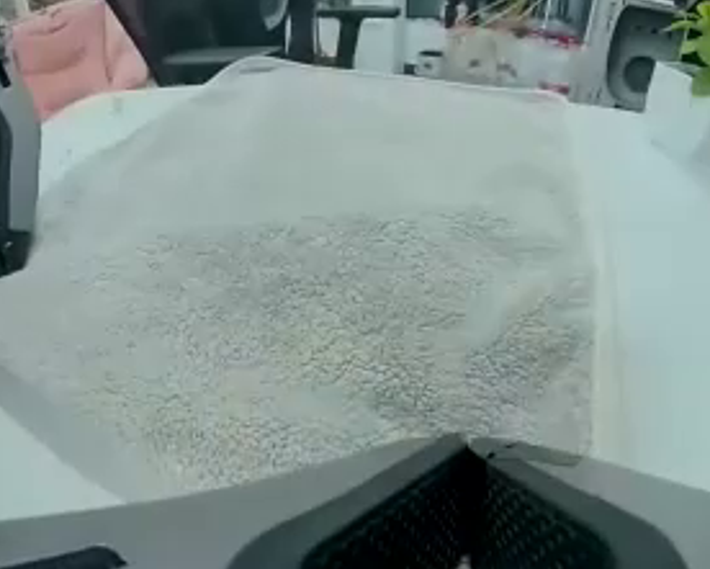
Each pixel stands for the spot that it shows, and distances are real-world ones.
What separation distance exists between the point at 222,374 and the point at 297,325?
0.108 ft

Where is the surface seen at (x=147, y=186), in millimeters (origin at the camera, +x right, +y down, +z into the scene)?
(-135, -59, 245)

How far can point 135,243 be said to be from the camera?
0.204m

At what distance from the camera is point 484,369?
133mm

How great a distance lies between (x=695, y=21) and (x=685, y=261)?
0.684ft

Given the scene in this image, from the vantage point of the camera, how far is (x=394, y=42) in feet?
7.919

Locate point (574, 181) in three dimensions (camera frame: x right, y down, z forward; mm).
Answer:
(140, -67, 218)

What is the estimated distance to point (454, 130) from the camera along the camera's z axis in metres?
0.275

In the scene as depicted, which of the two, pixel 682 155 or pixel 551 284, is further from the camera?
pixel 682 155

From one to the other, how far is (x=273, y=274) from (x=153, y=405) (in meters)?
0.073

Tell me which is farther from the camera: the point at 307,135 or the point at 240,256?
the point at 307,135

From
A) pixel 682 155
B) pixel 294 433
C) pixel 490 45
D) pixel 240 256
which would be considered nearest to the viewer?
pixel 294 433

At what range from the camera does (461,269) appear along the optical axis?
0.172 metres

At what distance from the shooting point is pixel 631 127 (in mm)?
276

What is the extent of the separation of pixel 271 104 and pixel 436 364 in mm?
284

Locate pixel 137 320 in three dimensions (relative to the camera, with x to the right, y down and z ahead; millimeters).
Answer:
(-91, 16, 163)

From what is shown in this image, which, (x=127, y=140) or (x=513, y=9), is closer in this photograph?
(x=127, y=140)

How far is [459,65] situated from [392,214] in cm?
262.6

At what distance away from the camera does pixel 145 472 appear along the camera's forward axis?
118mm

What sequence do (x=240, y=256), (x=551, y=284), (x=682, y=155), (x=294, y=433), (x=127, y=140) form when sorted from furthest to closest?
(x=127, y=140), (x=682, y=155), (x=240, y=256), (x=551, y=284), (x=294, y=433)

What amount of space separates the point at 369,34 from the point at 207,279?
282.4 centimetres

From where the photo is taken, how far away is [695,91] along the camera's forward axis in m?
0.190

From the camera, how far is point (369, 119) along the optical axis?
294 millimetres
